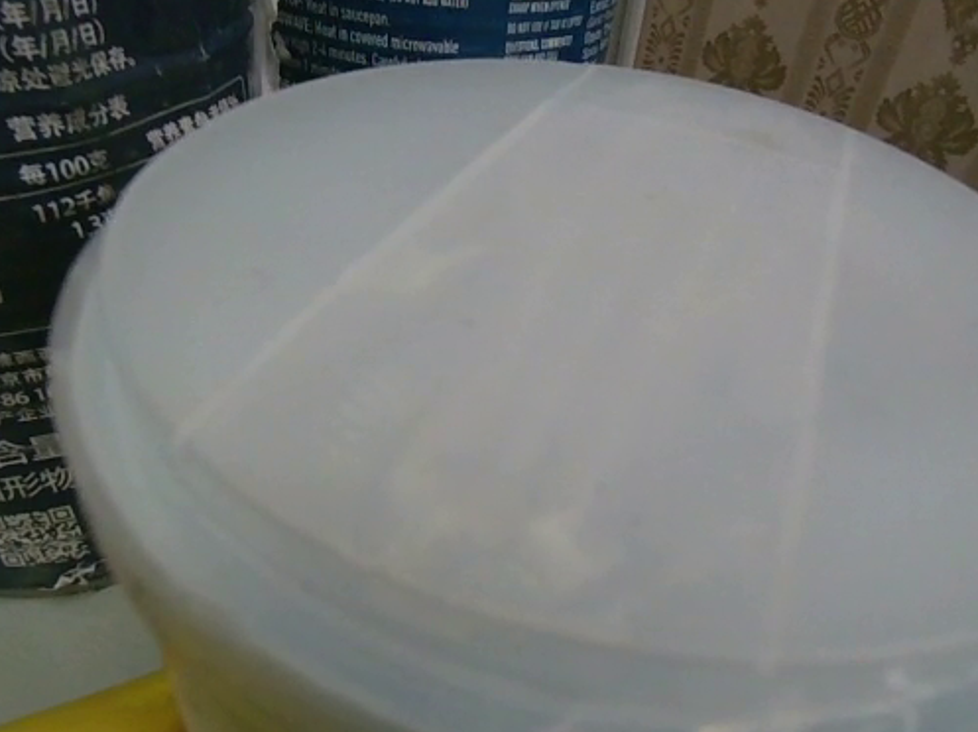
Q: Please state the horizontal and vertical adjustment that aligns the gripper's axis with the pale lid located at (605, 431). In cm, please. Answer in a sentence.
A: The alignment correction needed for the pale lid located at (605, 431) in the tool frame is 0.3 cm right and 5.1 cm up.
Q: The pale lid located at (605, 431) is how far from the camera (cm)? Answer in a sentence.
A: From where the picture was taken, the pale lid located at (605, 431) is about 4.4 cm away.
